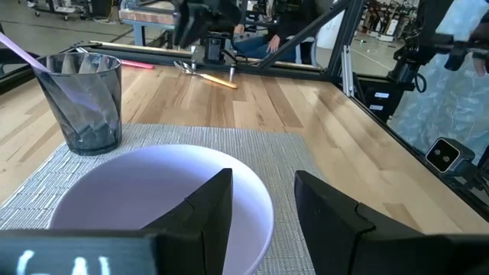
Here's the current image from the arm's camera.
Prompt: left or right for the bowl located at x=140, y=184
Tell me briefly.
Response: From what I can see, left.

Prompt: For alignment with the bowl located at x=140, y=184, how much vertical motion in the tool frame does the gripper need? Tell me briefly.
Response: Estimate: 0.063 metres down.

Prompt: Along the tool's pointing axis, how far past the tip is the bowl located at x=140, y=184? Tell me briefly.
Response: I'd say 0.106 metres.

